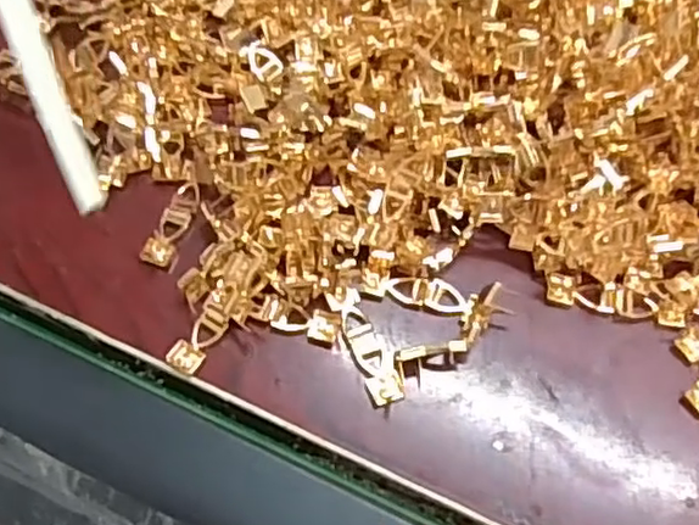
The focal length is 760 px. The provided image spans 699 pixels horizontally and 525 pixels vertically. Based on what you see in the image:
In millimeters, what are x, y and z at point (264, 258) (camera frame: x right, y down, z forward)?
(-33, 0, 288)

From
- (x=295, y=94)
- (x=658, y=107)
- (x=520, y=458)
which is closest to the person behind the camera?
(x=520, y=458)

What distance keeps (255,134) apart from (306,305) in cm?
7.8

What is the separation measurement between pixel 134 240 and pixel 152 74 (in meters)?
0.077

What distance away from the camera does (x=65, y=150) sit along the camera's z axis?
22.1 centimetres

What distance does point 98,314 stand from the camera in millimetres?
287

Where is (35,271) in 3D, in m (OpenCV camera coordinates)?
(-0.126, 0.004, 0.295)

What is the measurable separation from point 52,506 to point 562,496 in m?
0.176

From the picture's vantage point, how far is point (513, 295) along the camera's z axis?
0.981 feet

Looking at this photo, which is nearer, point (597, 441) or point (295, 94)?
point (597, 441)

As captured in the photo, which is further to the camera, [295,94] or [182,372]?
[295,94]

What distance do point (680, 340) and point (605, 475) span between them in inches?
2.40

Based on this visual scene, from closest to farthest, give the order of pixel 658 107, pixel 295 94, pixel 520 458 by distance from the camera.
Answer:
1. pixel 520 458
2. pixel 658 107
3. pixel 295 94

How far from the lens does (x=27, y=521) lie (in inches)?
9.89

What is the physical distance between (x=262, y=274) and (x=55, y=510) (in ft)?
0.369

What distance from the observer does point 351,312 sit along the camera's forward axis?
28.8cm

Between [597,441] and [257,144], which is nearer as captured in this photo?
[597,441]

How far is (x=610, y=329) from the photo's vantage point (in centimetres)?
29.4

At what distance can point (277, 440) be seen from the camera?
0.894ft

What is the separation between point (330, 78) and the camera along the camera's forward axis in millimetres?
329

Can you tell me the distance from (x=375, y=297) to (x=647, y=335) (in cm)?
10.2

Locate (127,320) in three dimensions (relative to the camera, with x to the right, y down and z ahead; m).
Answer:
(-0.087, 0.023, 0.287)

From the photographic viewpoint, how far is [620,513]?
0.850 ft
